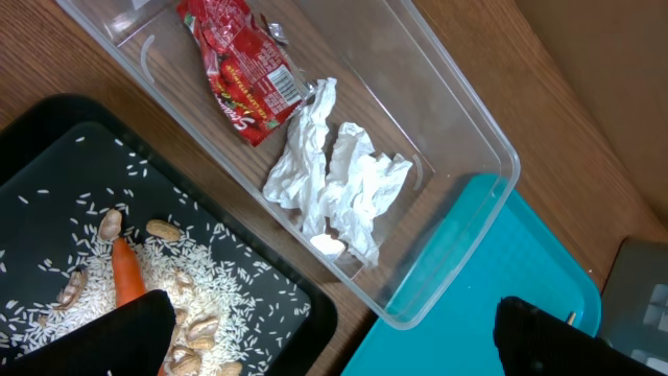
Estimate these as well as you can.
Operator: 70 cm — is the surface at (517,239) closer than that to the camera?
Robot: Yes
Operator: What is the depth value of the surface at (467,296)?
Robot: 39.3 cm
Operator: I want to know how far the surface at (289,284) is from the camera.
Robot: 31.3 cm
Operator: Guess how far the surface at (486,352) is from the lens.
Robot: 40.3 cm
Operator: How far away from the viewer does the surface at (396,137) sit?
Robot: 36.3 cm
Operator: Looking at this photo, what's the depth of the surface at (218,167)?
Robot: 29.3 cm
